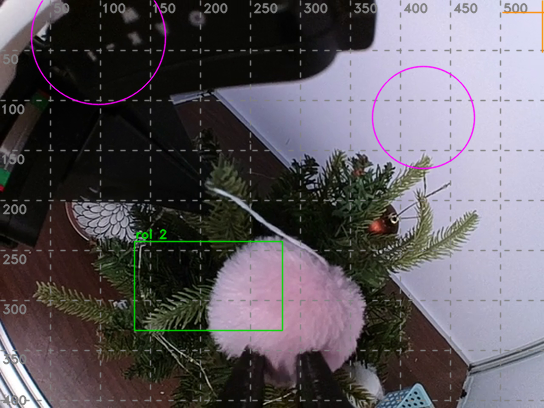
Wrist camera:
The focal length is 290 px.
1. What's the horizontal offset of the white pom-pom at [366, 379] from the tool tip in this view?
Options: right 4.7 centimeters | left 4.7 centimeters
right 4.7 centimeters
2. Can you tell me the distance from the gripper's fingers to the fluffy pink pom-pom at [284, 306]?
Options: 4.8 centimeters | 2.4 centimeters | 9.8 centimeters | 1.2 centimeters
2.4 centimeters
